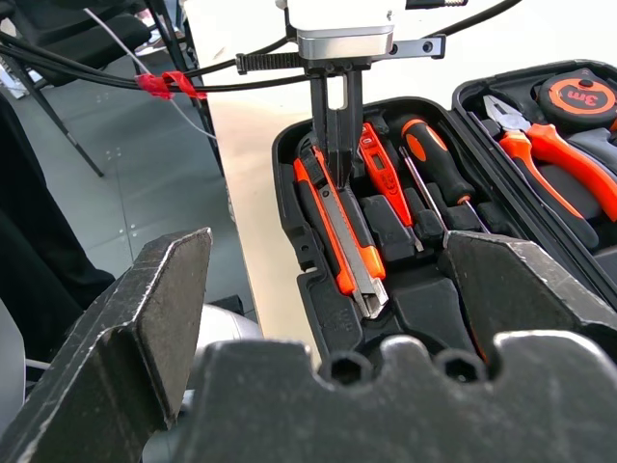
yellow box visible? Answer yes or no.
No.
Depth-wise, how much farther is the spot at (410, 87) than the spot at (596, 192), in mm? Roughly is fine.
86
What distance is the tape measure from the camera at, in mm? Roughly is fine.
288
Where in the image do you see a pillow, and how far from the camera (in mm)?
Can't see any pillow.
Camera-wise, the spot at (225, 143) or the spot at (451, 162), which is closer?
spot at (451, 162)
